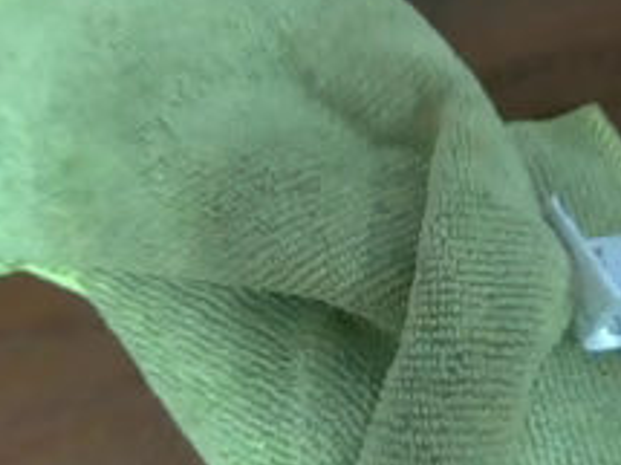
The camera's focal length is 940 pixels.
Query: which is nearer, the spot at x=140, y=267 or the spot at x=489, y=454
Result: The spot at x=489, y=454
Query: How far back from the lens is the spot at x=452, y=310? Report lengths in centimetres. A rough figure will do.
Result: 15 centimeters
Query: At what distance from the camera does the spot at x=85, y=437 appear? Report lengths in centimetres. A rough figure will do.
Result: 20 centimeters
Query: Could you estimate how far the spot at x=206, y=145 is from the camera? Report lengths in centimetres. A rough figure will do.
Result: 17 centimeters
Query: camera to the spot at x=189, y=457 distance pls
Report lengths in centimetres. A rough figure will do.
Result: 20 centimeters
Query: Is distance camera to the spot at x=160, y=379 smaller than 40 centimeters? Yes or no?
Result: Yes
